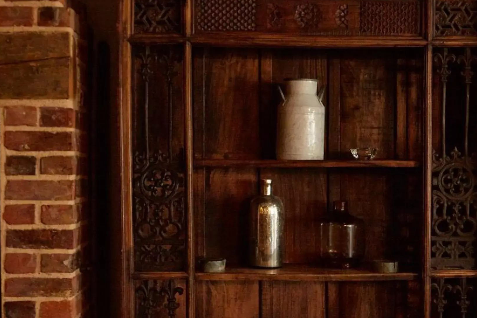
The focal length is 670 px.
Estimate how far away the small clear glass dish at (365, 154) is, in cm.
277.3
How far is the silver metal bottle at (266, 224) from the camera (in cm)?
276.0
